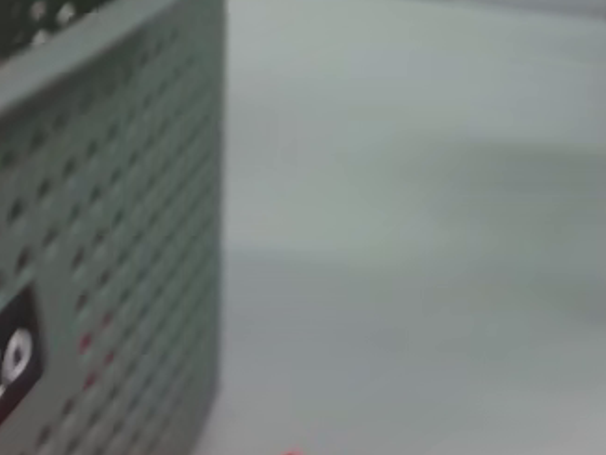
How far away from the viewer does pixel (x=577, y=301) sit? Round it. Write numbers in words.
Answer: forty-four centimetres
How far away from the viewer does pixel (x=2, y=119) sit? Round it. Write numbers in words.
Answer: twenty centimetres
How far away from the viewer does pixel (x=367, y=272) sit? Round it. Write numbers in words.
Answer: forty-six centimetres
How far away from the viewer does pixel (x=478, y=407) sit? Round it. Write numbers in words.
Answer: thirty-eight centimetres
How far away from the viewer does pixel (x=168, y=392) sit? Round it. Write numbers in words.
Answer: thirty centimetres
How far away from the viewer does pixel (x=541, y=281) sit? Round it. Write numbers in words.
Answer: forty-six centimetres
